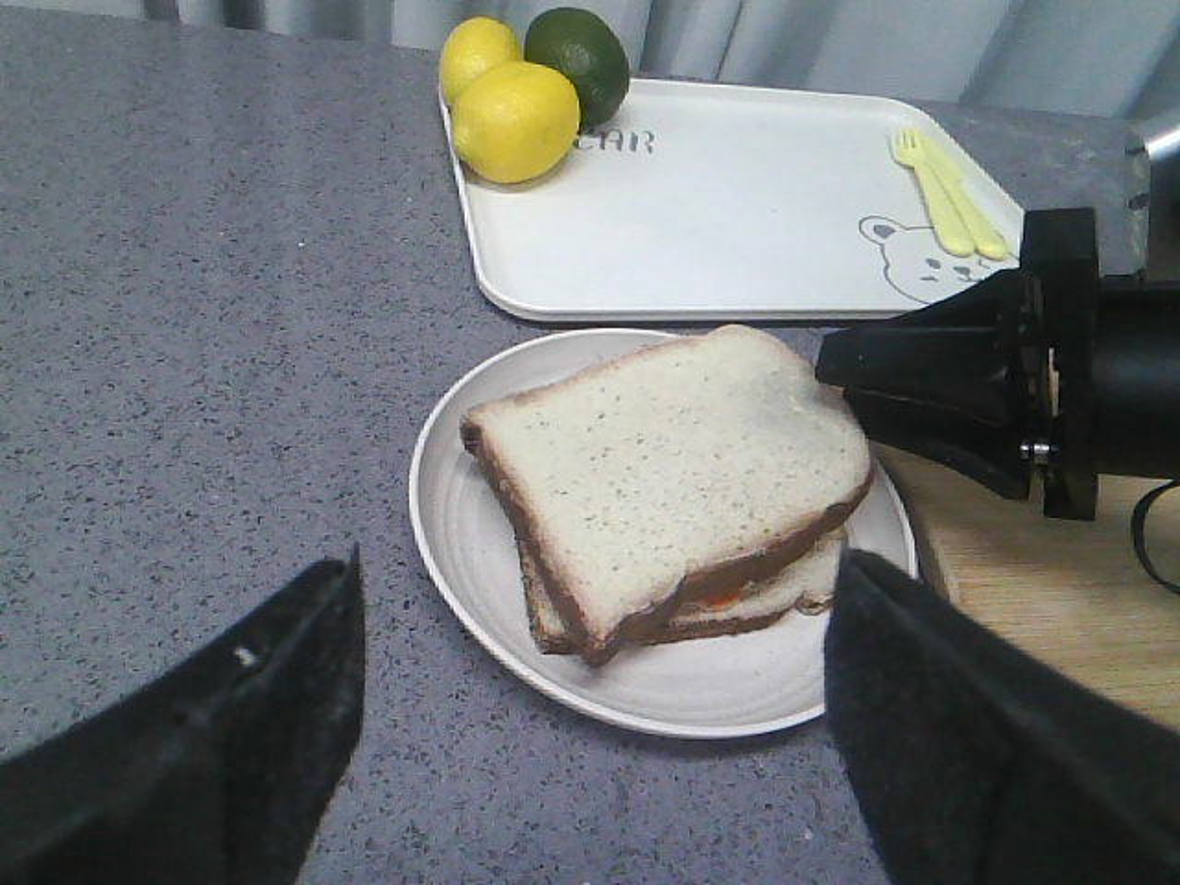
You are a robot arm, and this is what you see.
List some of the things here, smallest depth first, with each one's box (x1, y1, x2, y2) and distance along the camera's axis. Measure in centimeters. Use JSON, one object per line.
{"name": "white plate", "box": [409, 330, 916, 738], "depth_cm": 31.8}
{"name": "wooden cutting board", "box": [878, 446, 1180, 730], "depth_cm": 36.3}
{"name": "yellow lemon", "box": [452, 61, 579, 184], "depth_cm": 50.4}
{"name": "yellow lemon", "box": [439, 17, 522, 107], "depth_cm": 55.9}
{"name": "white plate", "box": [452, 79, 1023, 323], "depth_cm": 56.8}
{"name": "yellow fork", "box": [892, 129, 975, 256], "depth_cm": 58.2}

